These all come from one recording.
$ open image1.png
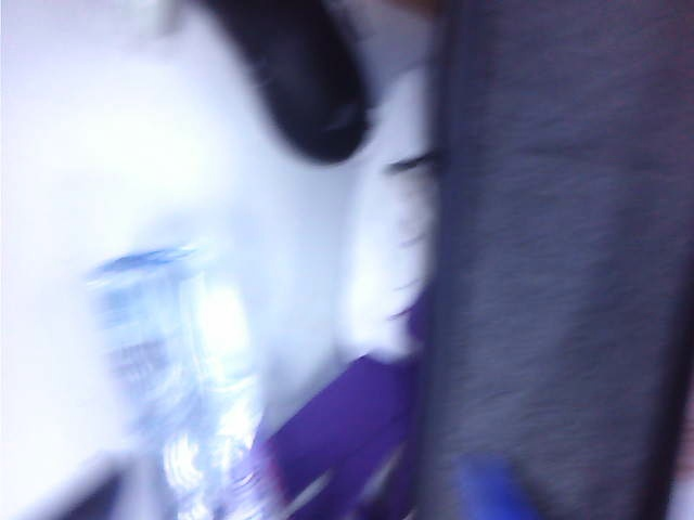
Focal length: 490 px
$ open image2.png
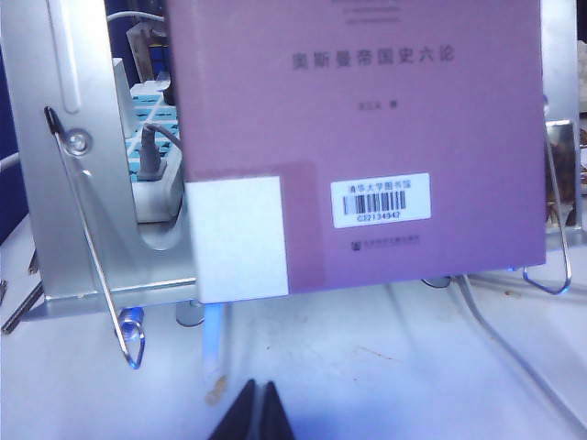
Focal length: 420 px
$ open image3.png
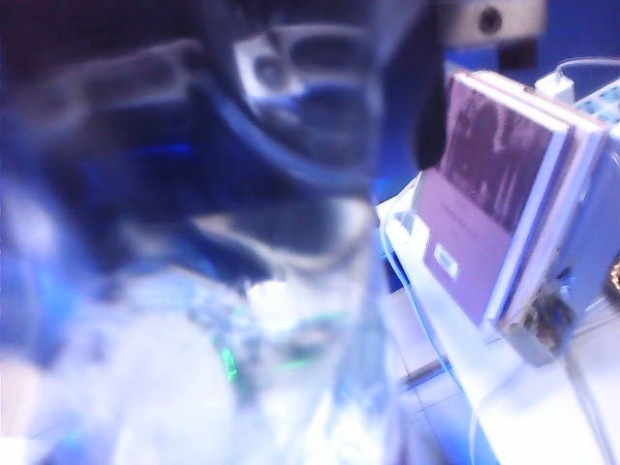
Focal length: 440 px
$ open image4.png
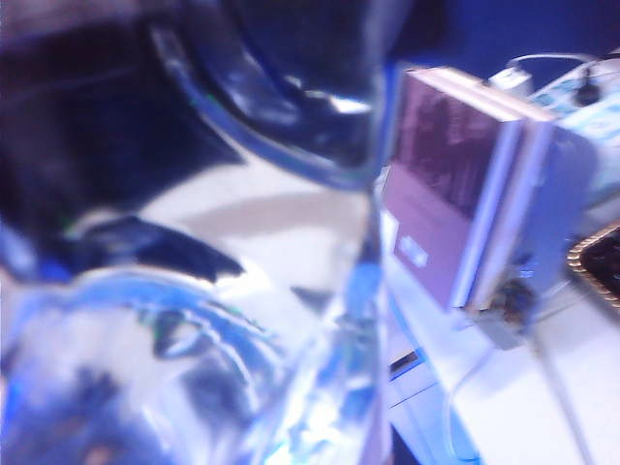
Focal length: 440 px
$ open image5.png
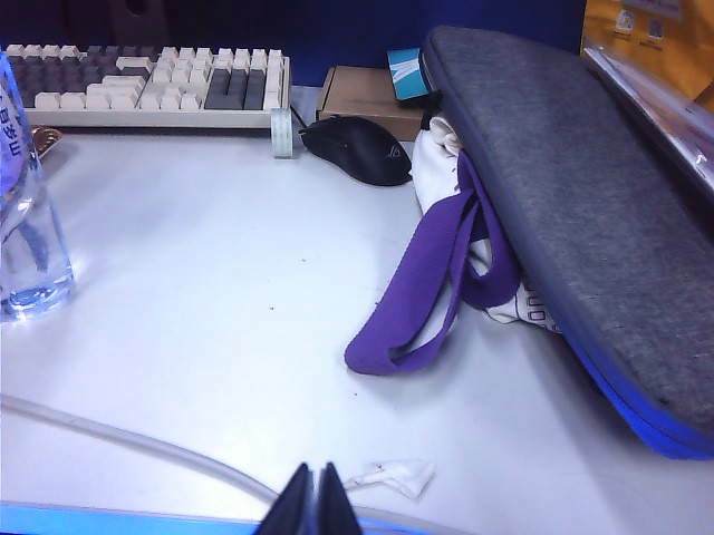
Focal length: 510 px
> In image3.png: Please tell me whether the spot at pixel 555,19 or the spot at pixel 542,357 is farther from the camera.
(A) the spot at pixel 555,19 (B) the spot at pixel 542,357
A
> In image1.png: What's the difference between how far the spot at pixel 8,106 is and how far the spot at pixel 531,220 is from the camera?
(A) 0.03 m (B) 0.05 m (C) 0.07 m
A
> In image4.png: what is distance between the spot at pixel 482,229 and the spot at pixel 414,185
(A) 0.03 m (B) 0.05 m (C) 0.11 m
C
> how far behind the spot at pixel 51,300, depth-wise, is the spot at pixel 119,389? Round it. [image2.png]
0.04 m
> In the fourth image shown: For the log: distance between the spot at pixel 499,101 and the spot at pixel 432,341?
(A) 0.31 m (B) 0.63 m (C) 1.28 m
A
